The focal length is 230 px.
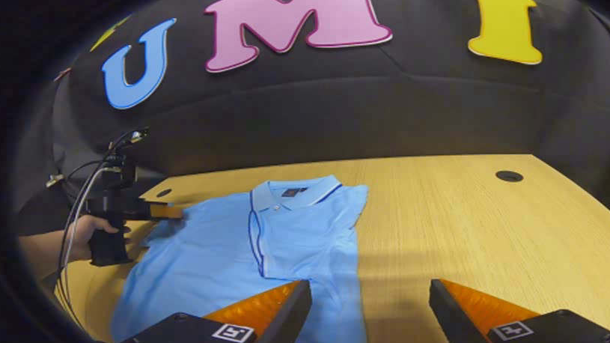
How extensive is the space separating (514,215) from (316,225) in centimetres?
29.6

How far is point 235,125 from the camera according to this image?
22.06 inches

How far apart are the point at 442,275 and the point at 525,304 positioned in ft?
0.342

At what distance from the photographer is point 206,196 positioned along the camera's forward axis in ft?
1.708

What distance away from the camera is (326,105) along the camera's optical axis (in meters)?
0.473

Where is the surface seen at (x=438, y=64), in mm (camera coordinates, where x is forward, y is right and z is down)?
(335, 234, -253)

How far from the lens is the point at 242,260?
266mm

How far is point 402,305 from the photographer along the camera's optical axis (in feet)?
0.505

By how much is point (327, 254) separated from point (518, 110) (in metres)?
0.537

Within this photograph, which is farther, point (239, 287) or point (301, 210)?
point (301, 210)

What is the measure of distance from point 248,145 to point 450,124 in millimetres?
508

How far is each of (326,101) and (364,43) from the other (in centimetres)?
16.7

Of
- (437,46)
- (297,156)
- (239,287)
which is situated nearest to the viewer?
(239,287)

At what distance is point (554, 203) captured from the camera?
191 mm

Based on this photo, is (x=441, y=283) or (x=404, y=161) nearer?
(x=441, y=283)

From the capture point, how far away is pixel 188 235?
347 mm

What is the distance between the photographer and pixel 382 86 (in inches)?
16.11

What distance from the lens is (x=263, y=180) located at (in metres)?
0.545

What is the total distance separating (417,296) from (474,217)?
0.167 metres

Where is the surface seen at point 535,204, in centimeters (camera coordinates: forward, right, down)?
(21.3, 36.2, 4.3)

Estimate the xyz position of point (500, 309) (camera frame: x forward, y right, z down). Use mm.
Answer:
(56, 90, 75)

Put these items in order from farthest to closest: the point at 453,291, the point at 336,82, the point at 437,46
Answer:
1. the point at 336,82
2. the point at 437,46
3. the point at 453,291
